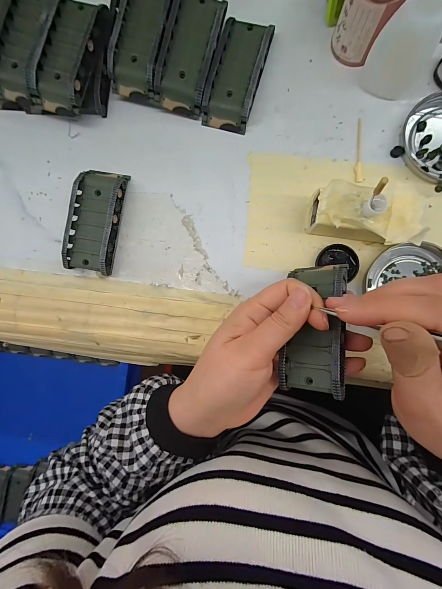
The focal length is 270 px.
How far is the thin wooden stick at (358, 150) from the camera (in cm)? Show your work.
Edges: (357, 120), (358, 183)
Physical size ≈ 5.7 cm
Size in pixels = √((358 - 357)² + (183 - 120)²) = 63 px
Distance = focal length · physical size / size in pixels = 270 · 5.7 / 63 = 24.4 cm
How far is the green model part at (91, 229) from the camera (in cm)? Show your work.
Edges: (103, 172), (84, 269)
Physical size ≈ 9.4 cm
Size in pixels = √((103 - 84)² + (269 - 172)²) = 99 px
Distance = focal length · physical size / size in pixels = 270 · 9.4 / 99 = 25.6 cm
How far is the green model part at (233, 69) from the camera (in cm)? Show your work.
Edges: (250, 23), (218, 128)
Physical size ≈ 10.1 cm
Size in pixels = √((250 - 218)² + (128 - 23)²) = 110 px
Distance = focal length · physical size / size in pixels = 270 · 10.1 / 110 = 24.8 cm
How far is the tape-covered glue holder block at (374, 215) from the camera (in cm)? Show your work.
Edges: (308, 213), (426, 230)
Physical size ≈ 9.8 cm
Size in pixels = √((426 - 308)² + (230 - 213)²) = 119 px
Distance = focal length · physical size / size in pixels = 270 · 9.8 / 119 = 22.2 cm
